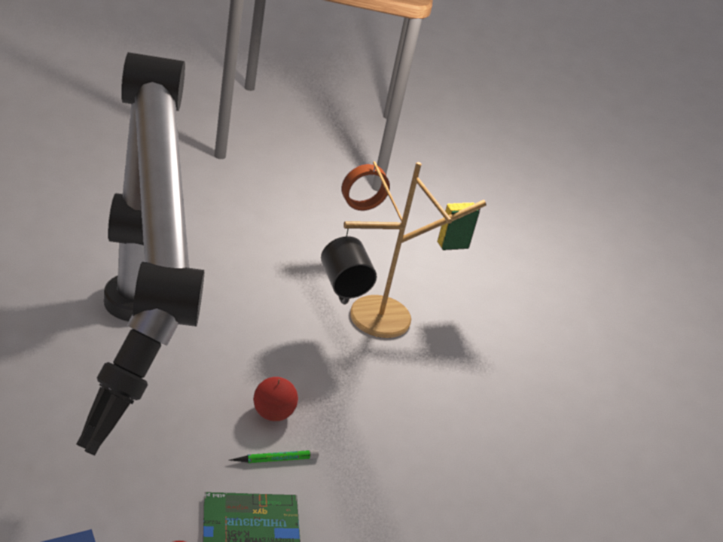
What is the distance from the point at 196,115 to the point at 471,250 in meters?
0.789

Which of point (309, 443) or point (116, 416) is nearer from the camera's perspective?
point (116, 416)

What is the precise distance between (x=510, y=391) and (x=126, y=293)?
0.728m

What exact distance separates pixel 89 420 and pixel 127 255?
0.377m

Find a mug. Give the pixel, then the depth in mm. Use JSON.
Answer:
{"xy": [352, 276], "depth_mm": 1769}

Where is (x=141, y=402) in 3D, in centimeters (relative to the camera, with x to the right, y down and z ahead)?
(-36.6, 21.9, 160.1)

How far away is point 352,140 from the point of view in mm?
2458

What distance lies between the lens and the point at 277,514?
1.454 metres

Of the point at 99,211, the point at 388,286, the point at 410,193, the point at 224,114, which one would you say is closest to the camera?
the point at 410,193

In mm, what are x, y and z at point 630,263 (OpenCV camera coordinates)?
(623, -18, 2227)

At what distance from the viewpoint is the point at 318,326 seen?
1841 millimetres

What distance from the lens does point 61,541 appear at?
1.311 meters

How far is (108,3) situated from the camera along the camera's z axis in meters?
2.864

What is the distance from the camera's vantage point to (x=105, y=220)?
1992 millimetres

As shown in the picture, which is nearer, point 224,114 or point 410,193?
point 410,193

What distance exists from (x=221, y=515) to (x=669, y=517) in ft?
2.446

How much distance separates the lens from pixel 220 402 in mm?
1634

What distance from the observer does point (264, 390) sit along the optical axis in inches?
62.46
